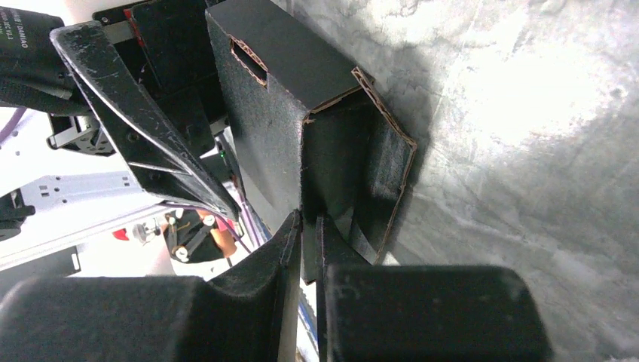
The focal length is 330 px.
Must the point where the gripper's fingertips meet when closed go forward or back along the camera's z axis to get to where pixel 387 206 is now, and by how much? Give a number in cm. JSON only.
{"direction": "back", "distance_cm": 3.2}

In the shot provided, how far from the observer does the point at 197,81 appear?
20.8 centimetres

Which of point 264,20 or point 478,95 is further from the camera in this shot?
point 264,20

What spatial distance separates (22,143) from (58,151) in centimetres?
2.9

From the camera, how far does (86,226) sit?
969mm

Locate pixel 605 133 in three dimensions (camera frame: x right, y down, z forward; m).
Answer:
(0.044, -0.007, 0.051)

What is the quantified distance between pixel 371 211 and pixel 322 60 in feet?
0.198

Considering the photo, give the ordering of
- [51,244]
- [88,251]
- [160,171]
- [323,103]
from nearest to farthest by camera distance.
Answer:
1. [323,103]
2. [160,171]
3. [51,244]
4. [88,251]

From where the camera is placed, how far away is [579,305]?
0.064m

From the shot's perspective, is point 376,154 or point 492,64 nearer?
point 492,64

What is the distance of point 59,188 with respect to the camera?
45.0cm

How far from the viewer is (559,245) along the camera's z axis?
6.4 centimetres

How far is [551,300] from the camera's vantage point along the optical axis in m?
0.070

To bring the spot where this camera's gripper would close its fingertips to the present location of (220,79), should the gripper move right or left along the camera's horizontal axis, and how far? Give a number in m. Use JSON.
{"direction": "left", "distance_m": 0.052}

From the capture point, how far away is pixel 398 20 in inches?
3.36

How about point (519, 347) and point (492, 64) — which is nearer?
point (519, 347)

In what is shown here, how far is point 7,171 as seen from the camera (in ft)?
1.022

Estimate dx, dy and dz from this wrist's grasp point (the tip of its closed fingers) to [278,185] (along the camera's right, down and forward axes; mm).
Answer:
(-16, -16, 4)

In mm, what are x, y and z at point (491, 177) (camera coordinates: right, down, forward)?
(38, 0, 74)

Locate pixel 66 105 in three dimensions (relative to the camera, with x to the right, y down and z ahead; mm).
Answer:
(-197, -56, 246)

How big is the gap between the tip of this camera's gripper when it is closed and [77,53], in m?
0.140

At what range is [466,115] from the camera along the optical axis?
0.245 ft

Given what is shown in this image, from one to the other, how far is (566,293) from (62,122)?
37.1 cm

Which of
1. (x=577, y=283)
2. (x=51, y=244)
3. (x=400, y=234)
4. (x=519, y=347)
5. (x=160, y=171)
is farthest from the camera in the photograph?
(x=51, y=244)

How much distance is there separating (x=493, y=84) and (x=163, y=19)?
7.37 inches

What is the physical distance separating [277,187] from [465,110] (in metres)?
0.100

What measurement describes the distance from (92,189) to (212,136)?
0.372 m
